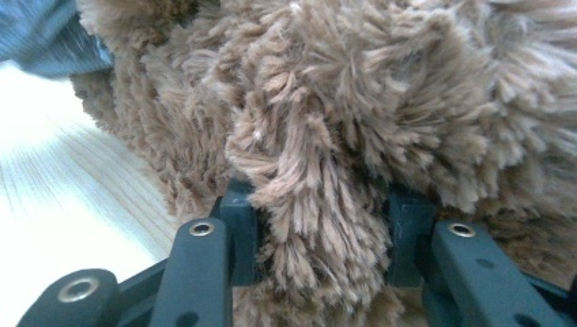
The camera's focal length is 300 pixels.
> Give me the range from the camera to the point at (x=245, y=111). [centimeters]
It's 8.1 cm away.
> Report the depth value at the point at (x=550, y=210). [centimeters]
I'd estimate 7.5 cm.
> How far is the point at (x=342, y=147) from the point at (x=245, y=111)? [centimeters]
roughly 2.8 cm
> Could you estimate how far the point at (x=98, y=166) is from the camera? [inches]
Maybe 8.5 in.
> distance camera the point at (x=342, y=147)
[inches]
It's 3.1 in away.
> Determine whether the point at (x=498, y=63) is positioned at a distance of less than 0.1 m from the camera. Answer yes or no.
Yes
